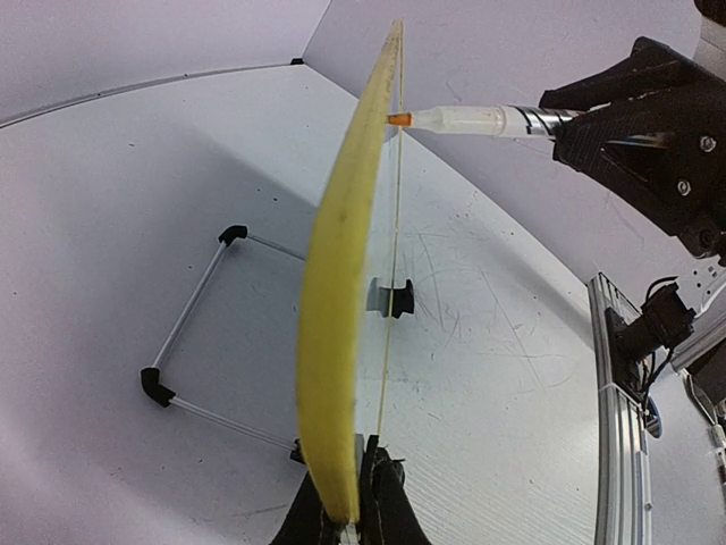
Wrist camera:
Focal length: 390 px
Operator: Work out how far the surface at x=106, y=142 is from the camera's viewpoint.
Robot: Depth: 31.8 centimeters.
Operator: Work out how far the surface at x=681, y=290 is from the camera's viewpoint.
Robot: Looks like 58.6 centimeters.
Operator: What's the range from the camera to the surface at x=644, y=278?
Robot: That's 62.2 centimeters.
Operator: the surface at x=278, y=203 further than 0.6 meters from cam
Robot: nope
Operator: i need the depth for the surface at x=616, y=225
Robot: I'd estimate 61.2 centimeters.
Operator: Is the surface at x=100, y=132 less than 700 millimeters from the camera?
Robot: yep
